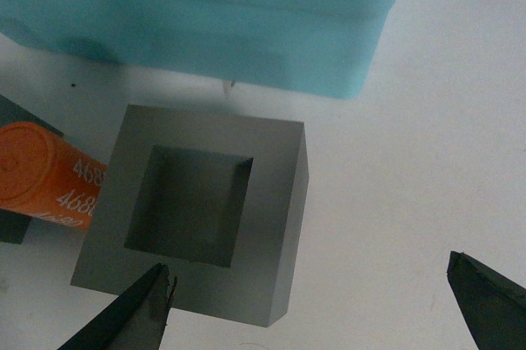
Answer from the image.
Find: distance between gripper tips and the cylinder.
Around 14.0 cm.
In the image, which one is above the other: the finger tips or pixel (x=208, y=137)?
Pixel (x=208, y=137).
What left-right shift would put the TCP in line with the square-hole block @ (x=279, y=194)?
Left: 0.2 cm.
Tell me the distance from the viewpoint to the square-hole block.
Around 15.3 cm.
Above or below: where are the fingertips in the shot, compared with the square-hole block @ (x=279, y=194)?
Below.
